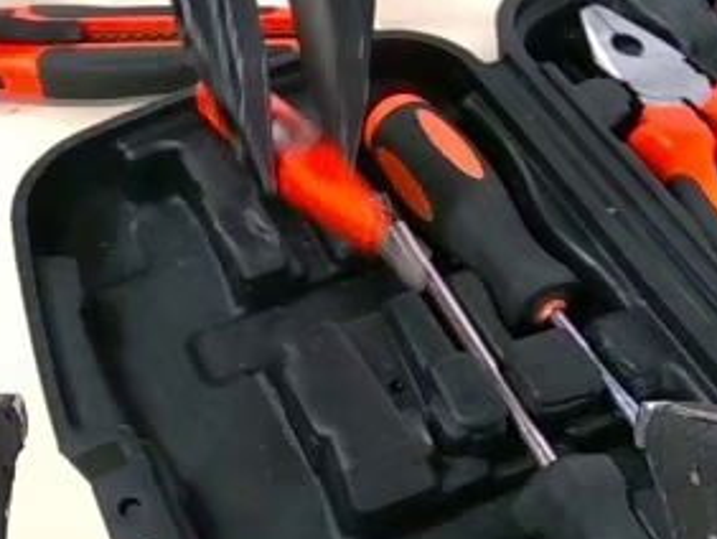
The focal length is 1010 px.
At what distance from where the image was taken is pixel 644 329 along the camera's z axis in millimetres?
239

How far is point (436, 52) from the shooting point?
0.979ft

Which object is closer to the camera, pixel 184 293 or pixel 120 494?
pixel 120 494

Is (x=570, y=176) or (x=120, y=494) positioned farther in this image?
(x=570, y=176)

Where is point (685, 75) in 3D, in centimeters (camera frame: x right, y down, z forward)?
(8.9, -5.3, 29.4)

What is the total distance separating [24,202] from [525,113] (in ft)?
0.44

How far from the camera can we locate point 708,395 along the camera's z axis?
0.23 metres

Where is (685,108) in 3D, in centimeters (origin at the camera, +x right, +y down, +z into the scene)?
(8.5, -4.2, 28.1)

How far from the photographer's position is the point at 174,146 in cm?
28.4

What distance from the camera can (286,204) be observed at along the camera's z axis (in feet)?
0.91

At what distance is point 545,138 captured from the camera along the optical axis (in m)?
0.27

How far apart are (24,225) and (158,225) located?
0.133 ft

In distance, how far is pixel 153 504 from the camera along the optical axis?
0.684 ft

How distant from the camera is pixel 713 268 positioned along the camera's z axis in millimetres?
244

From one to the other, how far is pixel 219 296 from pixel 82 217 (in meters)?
0.05

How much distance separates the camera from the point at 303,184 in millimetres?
261

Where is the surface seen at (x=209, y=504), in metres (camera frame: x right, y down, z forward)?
(-0.035, 0.054, 0.228)

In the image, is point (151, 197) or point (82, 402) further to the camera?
point (151, 197)

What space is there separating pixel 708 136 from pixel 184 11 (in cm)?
13.6

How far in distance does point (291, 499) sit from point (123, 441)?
0.135 feet
